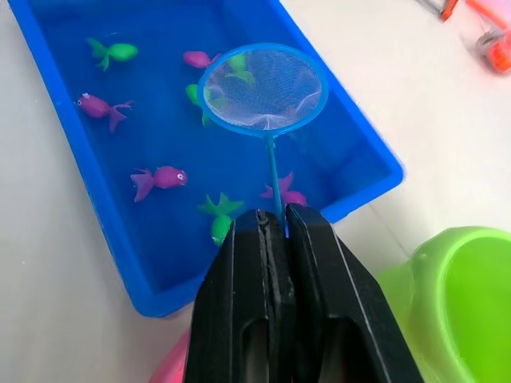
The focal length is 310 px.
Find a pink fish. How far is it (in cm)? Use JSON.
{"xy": [168, 177], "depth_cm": 23.8}
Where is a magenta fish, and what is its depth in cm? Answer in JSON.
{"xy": [290, 197], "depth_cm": 26.5}
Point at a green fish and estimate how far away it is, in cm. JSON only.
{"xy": [121, 52], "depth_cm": 27.4}
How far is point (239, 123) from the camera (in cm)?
17.1
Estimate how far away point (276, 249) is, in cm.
7.1
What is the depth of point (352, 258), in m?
0.067
